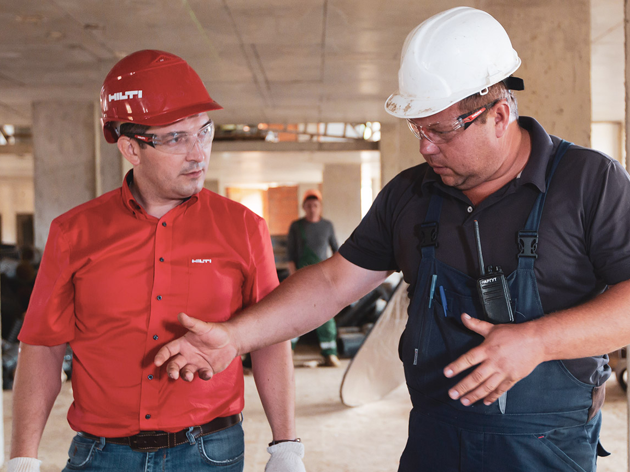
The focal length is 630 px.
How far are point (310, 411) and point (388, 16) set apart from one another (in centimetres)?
439

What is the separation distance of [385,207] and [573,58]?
414cm

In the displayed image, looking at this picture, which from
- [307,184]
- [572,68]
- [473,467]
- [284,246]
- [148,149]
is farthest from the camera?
[307,184]

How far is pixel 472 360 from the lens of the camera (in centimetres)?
138

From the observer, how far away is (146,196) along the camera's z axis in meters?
2.00

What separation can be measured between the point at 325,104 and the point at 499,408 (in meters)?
11.7

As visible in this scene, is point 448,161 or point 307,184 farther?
point 307,184

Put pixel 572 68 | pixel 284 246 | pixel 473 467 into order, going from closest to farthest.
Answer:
pixel 473 467 < pixel 572 68 < pixel 284 246

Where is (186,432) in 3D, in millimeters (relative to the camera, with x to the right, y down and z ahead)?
(-369, 568, 1816)

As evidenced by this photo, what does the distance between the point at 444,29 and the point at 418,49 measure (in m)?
0.09

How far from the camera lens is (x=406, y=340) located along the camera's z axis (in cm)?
180

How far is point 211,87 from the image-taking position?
35.7 ft

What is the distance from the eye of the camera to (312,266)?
2050 mm

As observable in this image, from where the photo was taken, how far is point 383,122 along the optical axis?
15380 mm

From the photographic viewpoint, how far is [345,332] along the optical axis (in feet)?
29.6

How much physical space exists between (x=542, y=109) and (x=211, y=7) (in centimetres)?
360

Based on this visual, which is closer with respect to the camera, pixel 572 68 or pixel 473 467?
pixel 473 467

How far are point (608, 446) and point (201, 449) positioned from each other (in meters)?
4.38

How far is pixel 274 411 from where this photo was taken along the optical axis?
204 cm

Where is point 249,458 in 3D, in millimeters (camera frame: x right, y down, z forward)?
(-523, 1781, 5044)

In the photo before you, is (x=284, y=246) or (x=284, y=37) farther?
(x=284, y=246)

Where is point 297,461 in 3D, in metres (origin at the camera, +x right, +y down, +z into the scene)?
(-0.06, 0.71, 1.96)

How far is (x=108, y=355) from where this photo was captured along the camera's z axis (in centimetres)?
185
